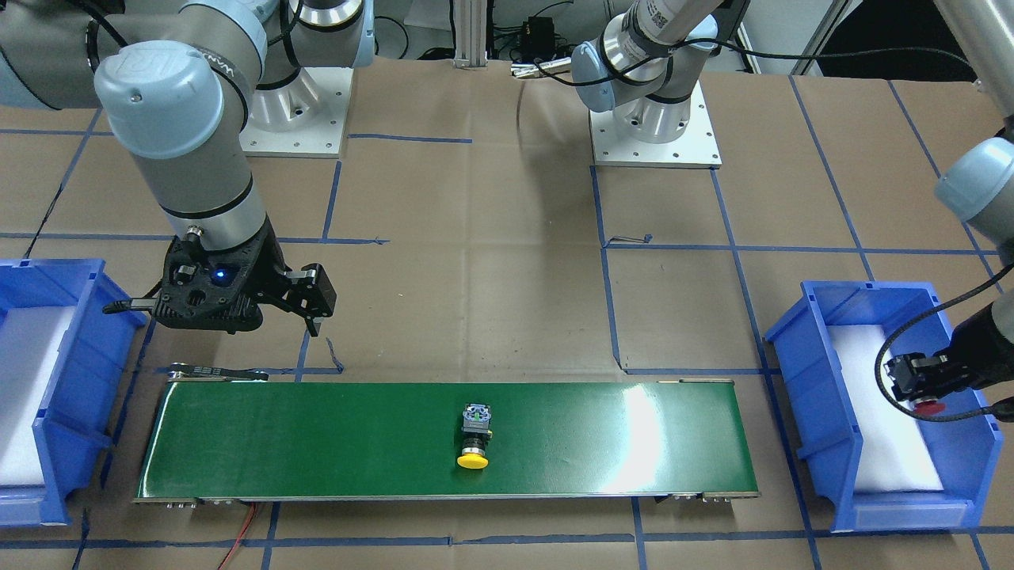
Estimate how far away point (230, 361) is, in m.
0.846
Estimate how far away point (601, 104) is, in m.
0.922
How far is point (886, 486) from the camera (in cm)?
76.6
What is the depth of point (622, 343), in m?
0.897
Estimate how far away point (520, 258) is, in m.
0.960
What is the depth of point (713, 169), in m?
1.086
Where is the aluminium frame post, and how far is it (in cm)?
(470, 16), 108.9 cm
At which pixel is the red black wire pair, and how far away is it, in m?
(253, 508), 0.736 m
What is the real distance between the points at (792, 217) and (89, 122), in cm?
136.4
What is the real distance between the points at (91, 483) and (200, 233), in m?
0.526
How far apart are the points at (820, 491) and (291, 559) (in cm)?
72.5
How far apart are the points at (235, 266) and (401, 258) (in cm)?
47.7
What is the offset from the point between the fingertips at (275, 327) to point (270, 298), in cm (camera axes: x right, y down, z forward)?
2.7, -3.5, -7.5
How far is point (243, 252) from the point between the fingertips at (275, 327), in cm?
16.3
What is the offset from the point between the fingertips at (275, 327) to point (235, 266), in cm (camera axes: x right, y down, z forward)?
3.0, -6.3, -15.2
